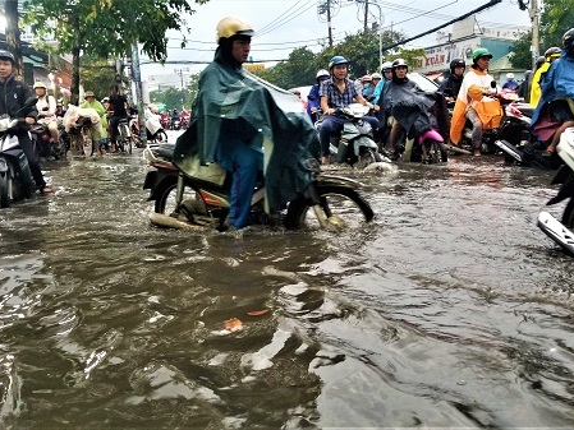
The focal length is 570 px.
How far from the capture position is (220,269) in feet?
11.0

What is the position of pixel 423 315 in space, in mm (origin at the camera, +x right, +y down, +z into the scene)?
(587, 434, 2457)

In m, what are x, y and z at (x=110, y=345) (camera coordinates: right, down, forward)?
(-0.70, 0.52, 2.25)

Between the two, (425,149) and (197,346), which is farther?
(425,149)

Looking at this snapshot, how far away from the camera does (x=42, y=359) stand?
215cm

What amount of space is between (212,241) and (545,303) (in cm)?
236

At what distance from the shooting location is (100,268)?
347cm

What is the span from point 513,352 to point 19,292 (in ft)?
8.06

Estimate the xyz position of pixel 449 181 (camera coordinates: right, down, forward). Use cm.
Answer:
(192, -39, 676)

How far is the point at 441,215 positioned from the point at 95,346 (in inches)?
129

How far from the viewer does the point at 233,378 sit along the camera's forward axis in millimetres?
1922

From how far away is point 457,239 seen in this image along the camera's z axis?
387cm

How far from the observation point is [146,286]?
120 inches

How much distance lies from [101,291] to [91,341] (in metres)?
0.73

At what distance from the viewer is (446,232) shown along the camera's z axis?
4.08 m

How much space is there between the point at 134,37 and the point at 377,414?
40.1 ft

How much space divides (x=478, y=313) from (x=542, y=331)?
0.95 ft

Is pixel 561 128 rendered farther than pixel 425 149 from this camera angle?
No

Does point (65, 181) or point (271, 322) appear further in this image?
point (65, 181)

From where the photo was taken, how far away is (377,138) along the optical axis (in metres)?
10.6

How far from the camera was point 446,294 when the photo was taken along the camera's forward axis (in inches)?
108

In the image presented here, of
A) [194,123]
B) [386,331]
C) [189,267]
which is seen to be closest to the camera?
[386,331]

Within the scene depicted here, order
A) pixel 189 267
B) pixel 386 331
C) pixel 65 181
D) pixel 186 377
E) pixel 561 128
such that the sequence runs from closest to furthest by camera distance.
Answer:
pixel 186 377 < pixel 386 331 < pixel 189 267 < pixel 561 128 < pixel 65 181
